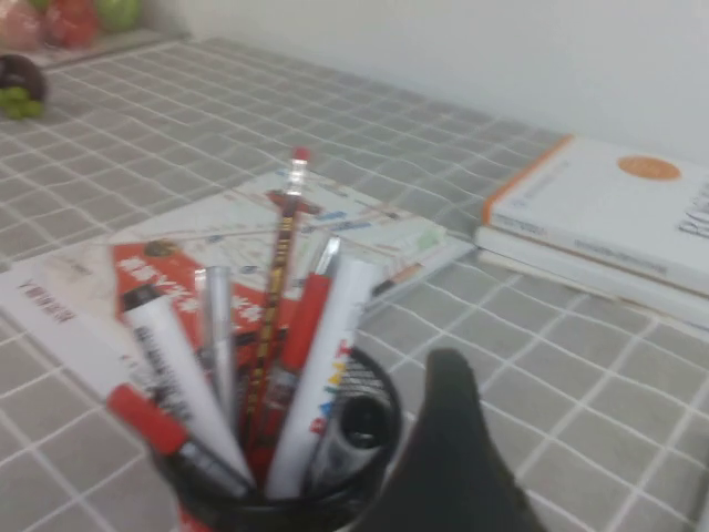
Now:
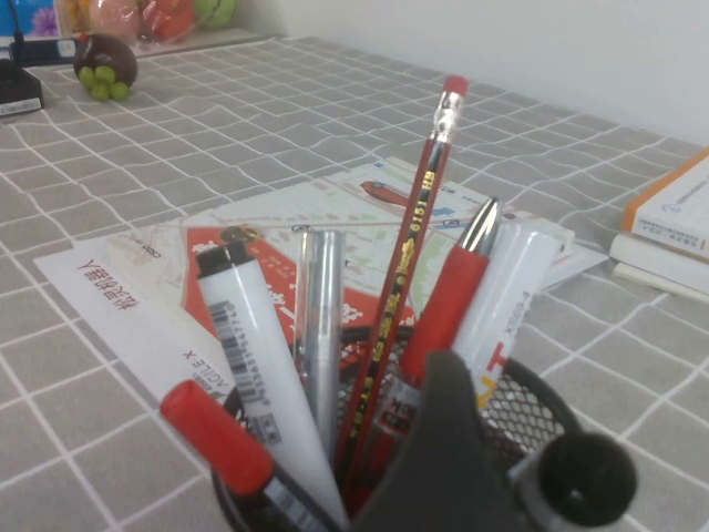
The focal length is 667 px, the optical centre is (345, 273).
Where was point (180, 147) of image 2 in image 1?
[97, 163]
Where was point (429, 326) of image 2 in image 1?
[296, 329]
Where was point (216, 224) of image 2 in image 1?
[138, 240]
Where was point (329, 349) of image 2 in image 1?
[227, 351]
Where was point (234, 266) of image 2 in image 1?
[146, 302]
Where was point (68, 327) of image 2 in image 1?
[15, 341]
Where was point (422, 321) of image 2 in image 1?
[292, 326]
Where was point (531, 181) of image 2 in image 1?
[414, 179]
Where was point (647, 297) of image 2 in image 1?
[504, 279]
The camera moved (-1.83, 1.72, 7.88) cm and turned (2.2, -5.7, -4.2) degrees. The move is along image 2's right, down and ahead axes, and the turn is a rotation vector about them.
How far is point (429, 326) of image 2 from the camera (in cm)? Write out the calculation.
Same point in image 1: (296, 329)
Lens distortion: small
Without the rotation = (296, 329) rotated by (-2.2, 5.7, 4.2) degrees = (357, 353)
Parallax in x = 357 - 429 = -72 px
Pixels from centre = 357 - 345 = 12 px
Depth = (focal length · move right - pixels from centre · move ahead) / parallax = (667 · (-1.83) - 12 · 7.88) / (-72) = (-1220.61 - 94.56) / (-72) = -1315.17 / (-72) = 18.3 cm
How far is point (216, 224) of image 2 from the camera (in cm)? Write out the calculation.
Same point in image 1: (138, 240)
Lens distortion: small
Without the rotation = (138, 240) rotated by (-2.2, 5.7, 4.2) degrees = (211, 254)
Parallax in y = 254 - 224 = 30 px
Pixels from centre = 254 - 273 = -19 px
Depth = (focal length · move down - pixels from centre · move ahead) / parallax = (667 · 1.72 - (-19) · 7.88) / 30 = (1147.24 - (-149.72)) / 30 = 1296.96 / 30 = 43.2 cm
